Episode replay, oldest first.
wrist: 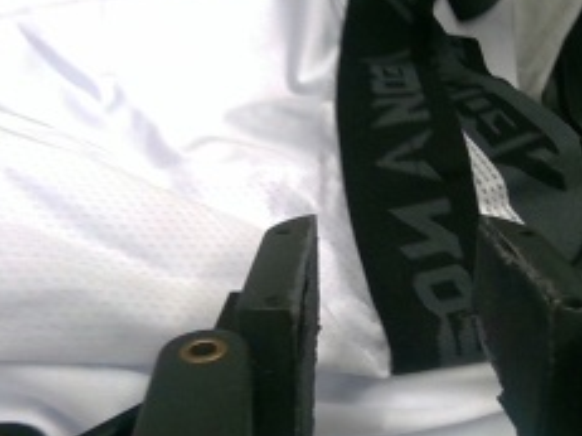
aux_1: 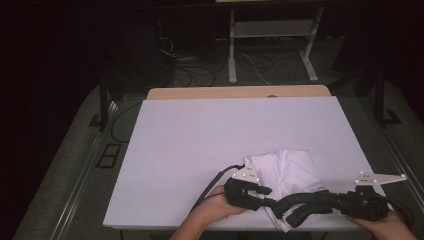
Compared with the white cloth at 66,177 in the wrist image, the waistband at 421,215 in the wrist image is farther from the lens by 2.5 cm.
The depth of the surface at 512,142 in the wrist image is 15.6 cm.
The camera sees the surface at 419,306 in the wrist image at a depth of 13.5 cm.
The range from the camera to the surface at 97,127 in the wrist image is 17.4 cm.
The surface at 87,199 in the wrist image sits 12.7 cm from the camera.
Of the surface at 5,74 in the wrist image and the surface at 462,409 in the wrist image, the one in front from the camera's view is the surface at 462,409 in the wrist image.
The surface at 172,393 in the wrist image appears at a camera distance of 6.3 cm.
